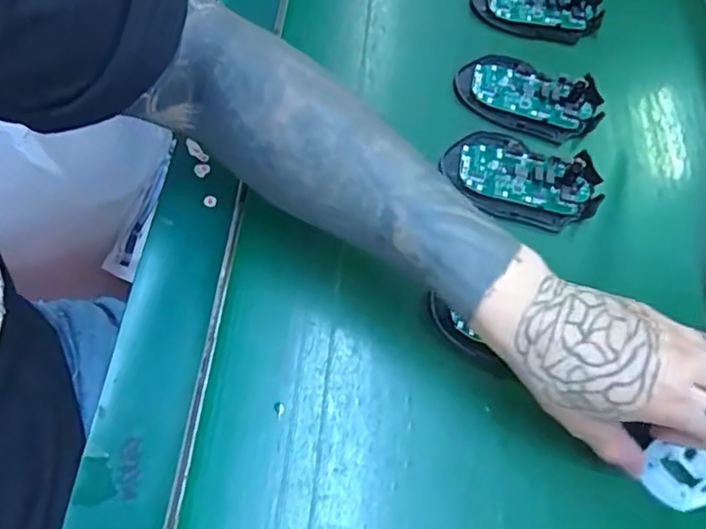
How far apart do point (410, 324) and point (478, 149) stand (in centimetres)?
15.2

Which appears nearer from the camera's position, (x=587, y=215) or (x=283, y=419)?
(x=283, y=419)

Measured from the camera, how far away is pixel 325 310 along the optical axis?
0.38 metres

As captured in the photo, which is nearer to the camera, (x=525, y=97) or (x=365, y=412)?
(x=365, y=412)

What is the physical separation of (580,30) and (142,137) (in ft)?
1.55

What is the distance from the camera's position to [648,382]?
0.29 metres

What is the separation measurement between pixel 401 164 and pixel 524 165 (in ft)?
0.51

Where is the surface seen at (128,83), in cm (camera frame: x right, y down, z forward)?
(-11.2, -9.0, 29.6)

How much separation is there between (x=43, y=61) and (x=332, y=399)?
22.7 cm

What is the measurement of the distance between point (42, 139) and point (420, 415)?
45.7 cm

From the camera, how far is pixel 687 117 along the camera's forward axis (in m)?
0.50

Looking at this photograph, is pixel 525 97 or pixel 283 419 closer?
pixel 283 419

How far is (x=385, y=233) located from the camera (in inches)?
12.67

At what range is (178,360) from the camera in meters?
0.35

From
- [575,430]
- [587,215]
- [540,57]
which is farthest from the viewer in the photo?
[540,57]

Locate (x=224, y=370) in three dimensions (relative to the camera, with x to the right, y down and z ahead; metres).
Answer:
(-0.076, 0.063, 0.354)

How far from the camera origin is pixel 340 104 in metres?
0.32

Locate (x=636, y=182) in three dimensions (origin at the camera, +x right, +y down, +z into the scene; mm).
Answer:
(222, -64, 465)

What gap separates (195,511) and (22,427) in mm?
126

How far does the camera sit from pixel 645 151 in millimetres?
477

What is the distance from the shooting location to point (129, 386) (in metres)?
0.33

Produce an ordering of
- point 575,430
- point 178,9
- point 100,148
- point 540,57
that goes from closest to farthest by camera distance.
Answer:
point 178,9, point 575,430, point 540,57, point 100,148

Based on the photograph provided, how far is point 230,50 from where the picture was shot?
30.8cm
